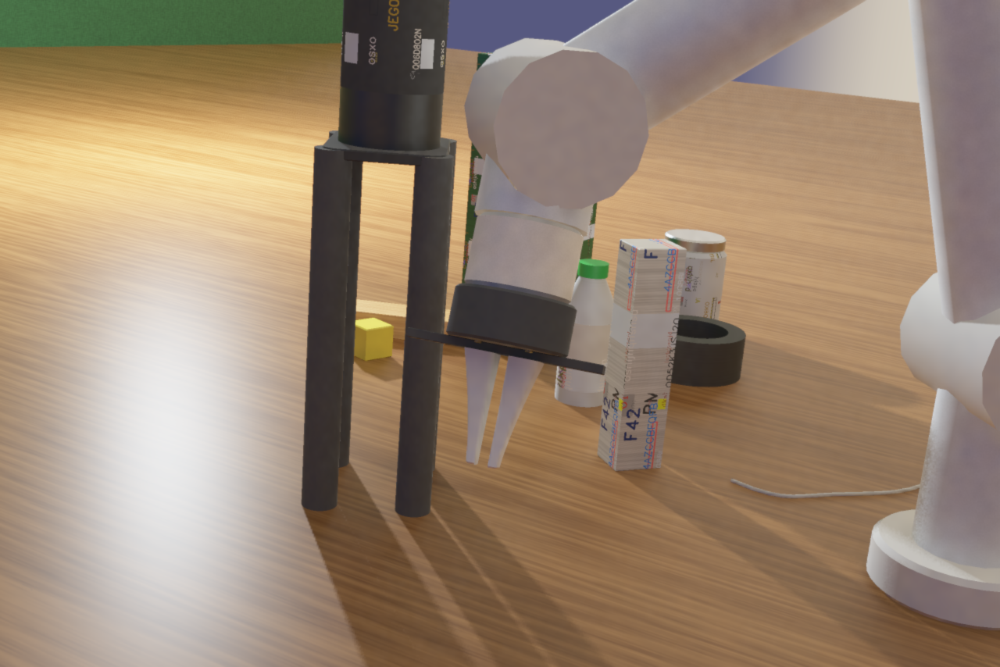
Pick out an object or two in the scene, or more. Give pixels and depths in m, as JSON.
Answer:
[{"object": "block", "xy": [373, 339], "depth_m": 1.330}]

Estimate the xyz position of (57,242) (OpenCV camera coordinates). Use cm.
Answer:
(-61.2, -12.6, 174.2)

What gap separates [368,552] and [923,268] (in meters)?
1.394

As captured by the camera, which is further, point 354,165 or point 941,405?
point 354,165

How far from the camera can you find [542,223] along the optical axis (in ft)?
2.596

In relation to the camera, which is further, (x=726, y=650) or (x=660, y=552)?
(x=660, y=552)

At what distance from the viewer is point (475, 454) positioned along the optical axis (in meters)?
0.813

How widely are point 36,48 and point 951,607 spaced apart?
14.753 feet

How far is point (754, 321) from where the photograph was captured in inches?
63.76

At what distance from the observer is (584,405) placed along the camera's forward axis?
4.081 feet

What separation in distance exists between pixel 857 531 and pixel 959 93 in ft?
1.244

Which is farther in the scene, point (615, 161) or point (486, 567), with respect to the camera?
point (486, 567)

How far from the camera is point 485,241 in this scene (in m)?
0.801

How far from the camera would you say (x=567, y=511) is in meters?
0.999

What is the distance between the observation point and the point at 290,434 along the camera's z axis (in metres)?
1.112

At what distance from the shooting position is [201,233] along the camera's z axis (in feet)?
6.135

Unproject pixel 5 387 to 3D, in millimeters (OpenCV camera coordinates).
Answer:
(-460, 50, 1173)

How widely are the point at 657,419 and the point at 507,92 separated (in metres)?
0.411
